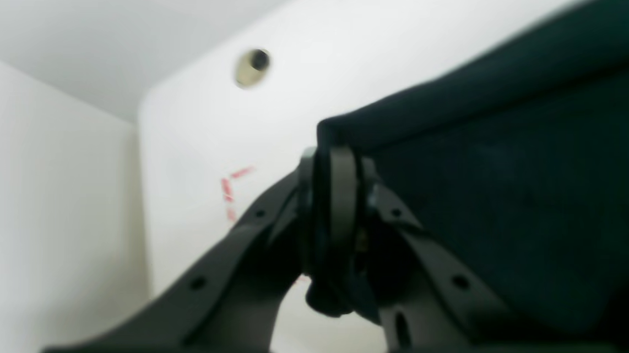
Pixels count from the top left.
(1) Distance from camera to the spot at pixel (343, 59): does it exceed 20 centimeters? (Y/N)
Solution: Y
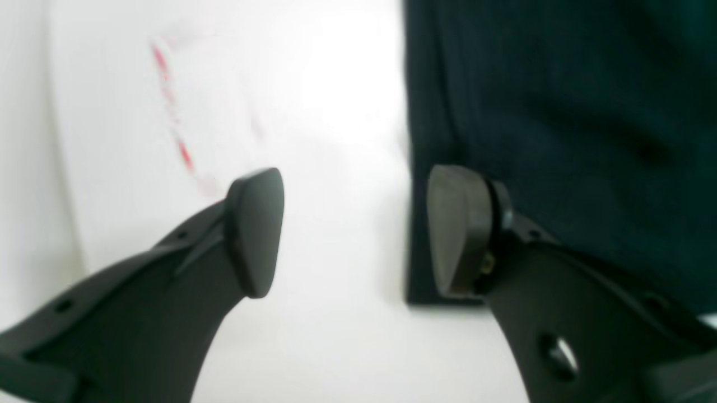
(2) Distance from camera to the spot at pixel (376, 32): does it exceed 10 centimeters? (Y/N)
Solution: Y
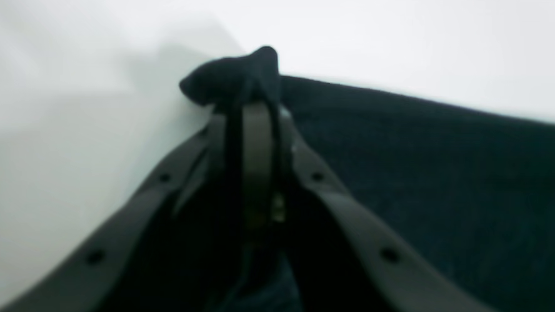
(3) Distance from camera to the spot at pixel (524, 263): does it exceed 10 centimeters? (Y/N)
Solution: Y
